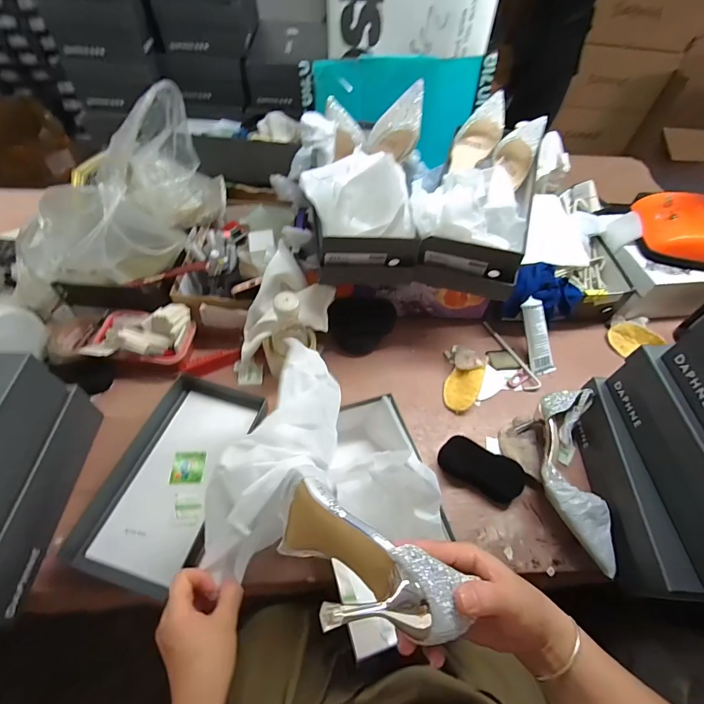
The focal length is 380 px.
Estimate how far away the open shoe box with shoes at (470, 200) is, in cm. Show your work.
Endpoints: (499, 91), (465, 292)
Physical size ≈ 34.2 cm
Size in pixels = sqrt((499 - 465)^2 + (292 - 91)^2) = 204 px
Distance from the camera = focal length * physical size / size in pixels = 380 * 34.2 / 204 = 63.7 cm
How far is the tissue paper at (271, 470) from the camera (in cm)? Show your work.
Endpoints: (333, 377), (213, 576)
Physical size ≈ 28.9 cm
Size in pixels = sqrt((333 - 213)^2 + (576 - 377)^2) = 232 px
Distance from the camera = focal length * physical size / size in pixels = 380 * 28.9 / 232 = 47.3 cm
